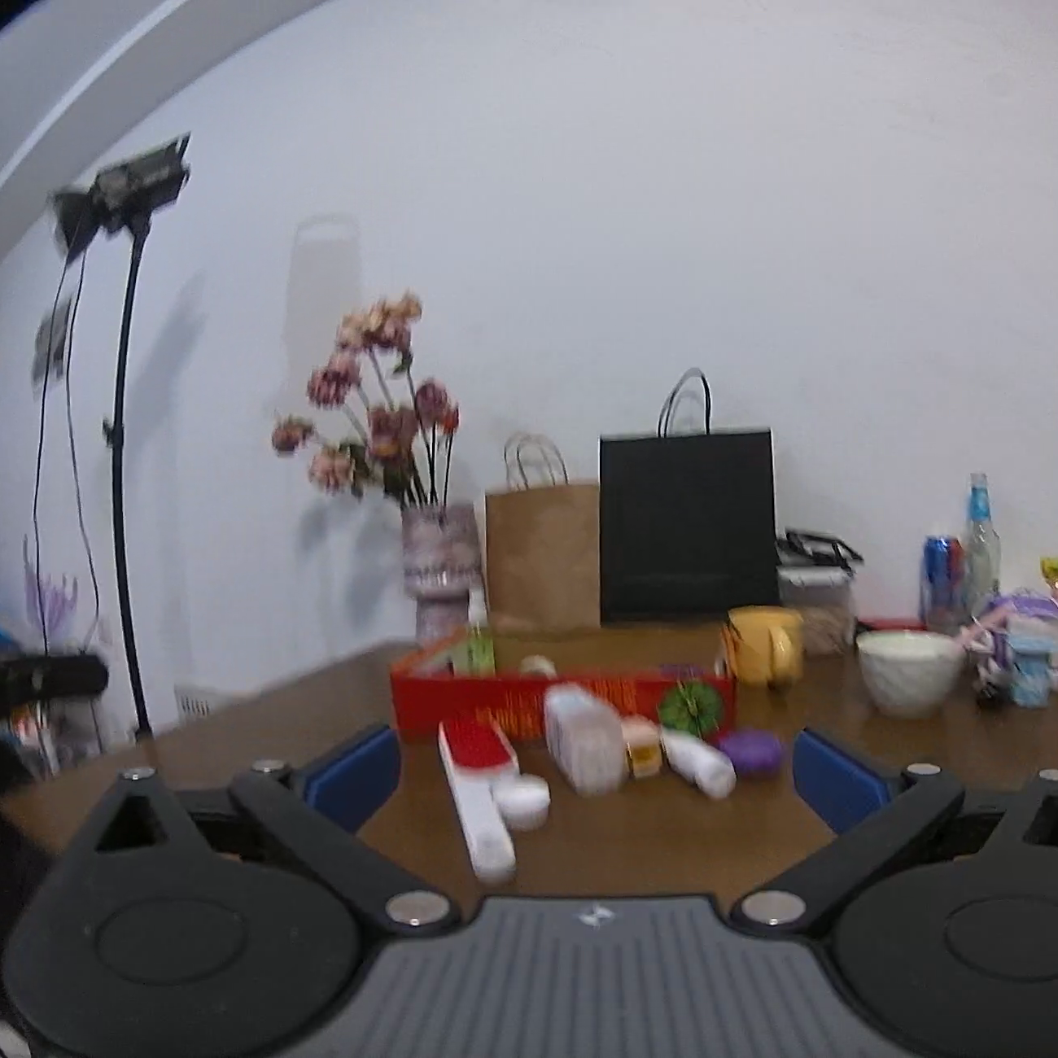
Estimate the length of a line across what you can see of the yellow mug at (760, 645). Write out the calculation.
True span ≈ 9.6 cm
Endpoints: (724, 645), (802, 645)
Span in the image = 802 - 724 = 78 px
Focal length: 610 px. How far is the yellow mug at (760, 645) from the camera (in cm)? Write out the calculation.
Depth = focal length * true span / span in the image = 610 * 9.6 / 78 = 75.1 cm
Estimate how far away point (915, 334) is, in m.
0.831
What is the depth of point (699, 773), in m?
0.438
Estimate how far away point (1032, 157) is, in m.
0.702
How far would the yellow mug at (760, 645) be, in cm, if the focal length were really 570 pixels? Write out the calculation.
Depth = focal length * true span / span in the image = 570 * 9.6 / 78 = 70.2 cm
